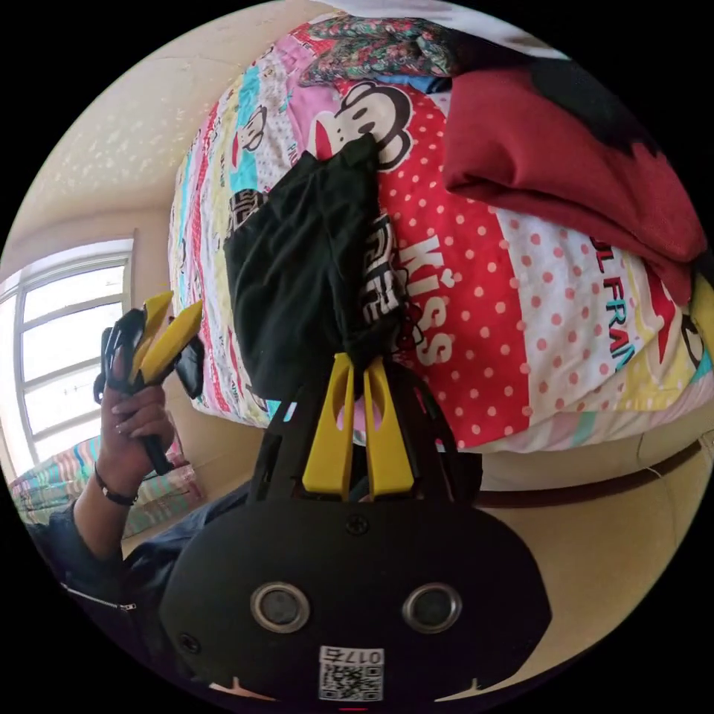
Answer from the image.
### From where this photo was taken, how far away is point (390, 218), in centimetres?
From the viewpoint of this photo, point (390, 218) is 16.2 centimetres away.

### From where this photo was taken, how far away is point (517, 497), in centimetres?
From the viewpoint of this photo, point (517, 497) is 64.8 centimetres away.

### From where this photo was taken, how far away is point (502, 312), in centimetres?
From the viewpoint of this photo, point (502, 312) is 12.2 centimetres away.

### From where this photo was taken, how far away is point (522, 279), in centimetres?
From the viewpoint of this photo, point (522, 279) is 10.9 centimetres away.

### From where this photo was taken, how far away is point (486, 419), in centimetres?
From the viewpoint of this photo, point (486, 419) is 13.8 centimetres away.

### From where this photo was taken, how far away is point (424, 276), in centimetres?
From the viewpoint of this photo, point (424, 276) is 15.4 centimetres away.

